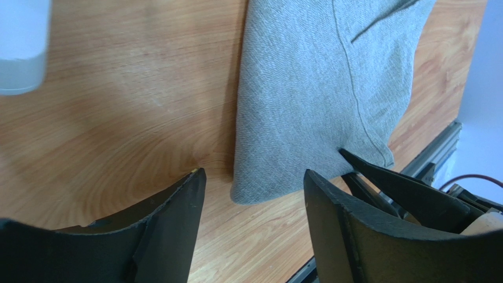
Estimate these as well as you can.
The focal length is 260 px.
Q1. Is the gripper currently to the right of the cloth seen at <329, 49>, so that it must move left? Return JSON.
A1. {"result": false}

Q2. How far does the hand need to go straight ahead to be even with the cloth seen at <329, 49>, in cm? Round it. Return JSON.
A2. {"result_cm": 10}

